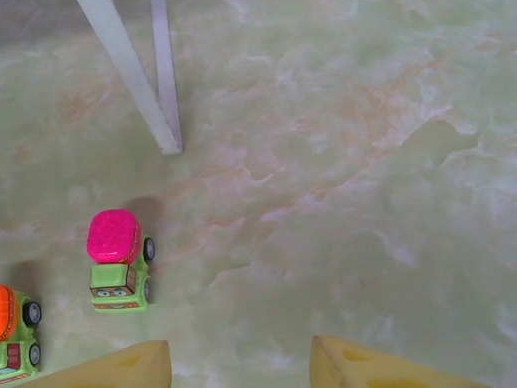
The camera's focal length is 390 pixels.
Prompt: From the camera's view, which side of the gripper is the pink-top car not on, left or right?
Response: Right.

Prompt: To centre the pink-top car in the frame, would a right or left pan of the camera help?
Response: Left.

